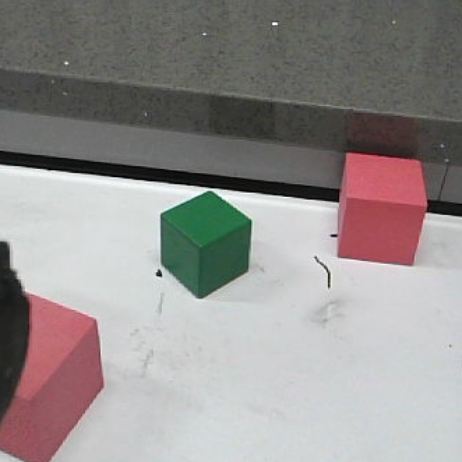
To shove the pink cube seen at x=383, y=204 toward the middle of the image, which side of it do you press on, right or left?
Right
If a cloth were dragged sideways across the view toward the left, which would be the final one it met, the green cube seen at x=205, y=235 or the pink cube seen at x=383, y=204?
The green cube
